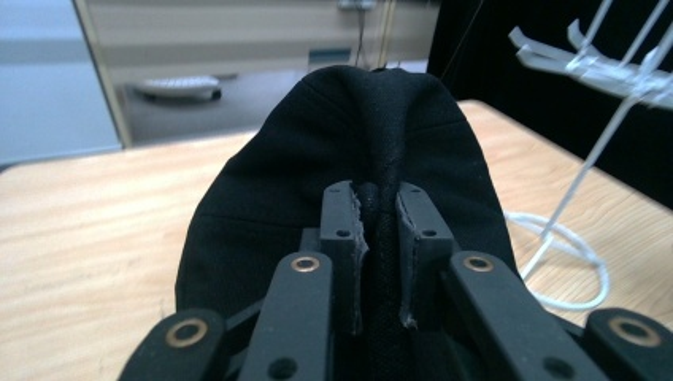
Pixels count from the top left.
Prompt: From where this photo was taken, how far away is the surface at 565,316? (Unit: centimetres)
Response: 32.8 cm

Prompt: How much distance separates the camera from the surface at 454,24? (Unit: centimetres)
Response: 146.5 cm

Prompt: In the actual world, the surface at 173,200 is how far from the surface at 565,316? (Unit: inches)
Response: 16.7 in

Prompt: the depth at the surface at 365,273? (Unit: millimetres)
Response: 97 mm

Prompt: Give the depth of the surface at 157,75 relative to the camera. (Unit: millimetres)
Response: 1303 mm

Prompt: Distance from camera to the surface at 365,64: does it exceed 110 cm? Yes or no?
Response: yes

